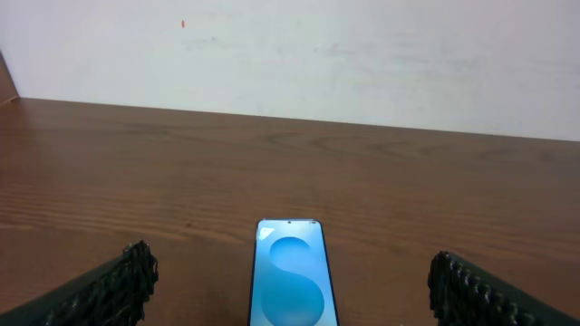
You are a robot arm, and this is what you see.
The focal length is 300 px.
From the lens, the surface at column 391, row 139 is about 57.5 centimetres away.
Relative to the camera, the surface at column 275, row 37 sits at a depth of 53.5 centimetres.
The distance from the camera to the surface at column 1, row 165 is 39.9 centimetres.
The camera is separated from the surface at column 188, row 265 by 28.7 centimetres.
